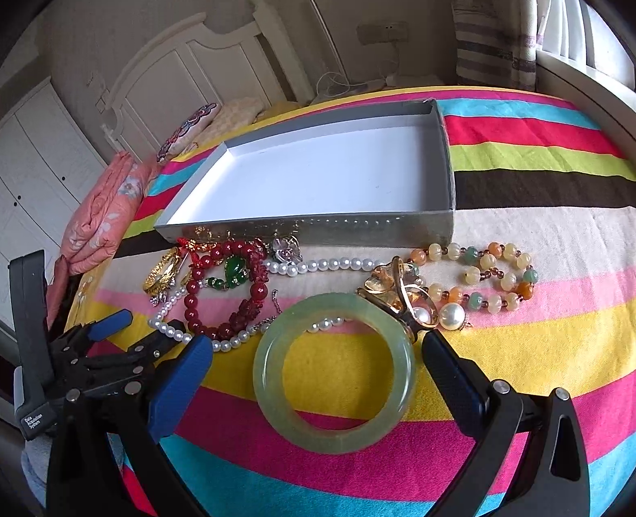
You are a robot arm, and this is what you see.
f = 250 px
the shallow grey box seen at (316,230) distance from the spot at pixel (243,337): 8.3 cm
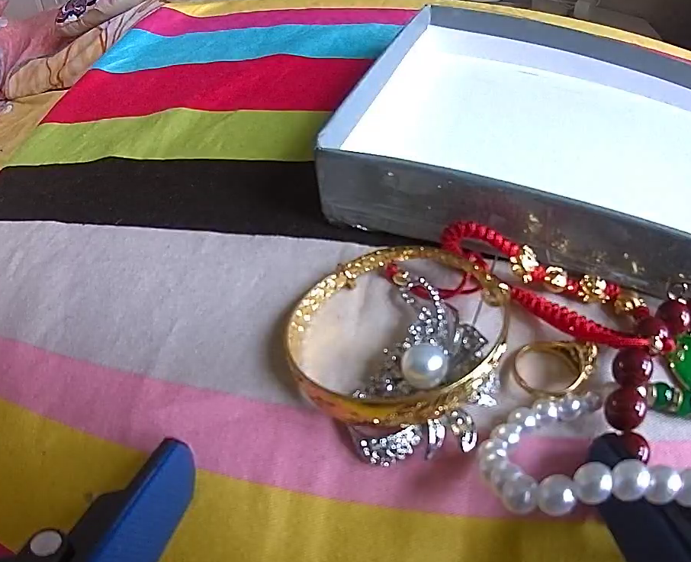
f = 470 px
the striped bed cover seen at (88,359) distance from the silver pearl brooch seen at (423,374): 10.9 cm
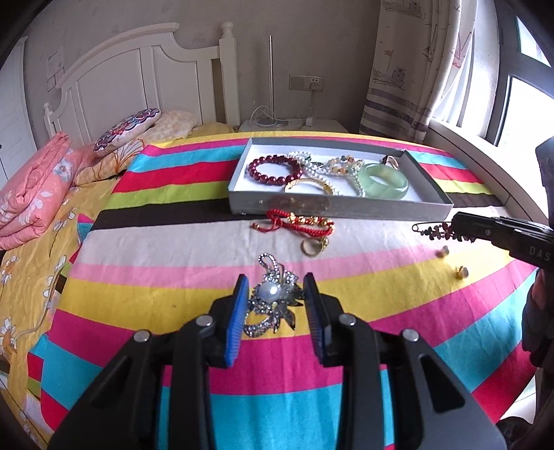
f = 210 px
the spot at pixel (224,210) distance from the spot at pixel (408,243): 21.7 cm
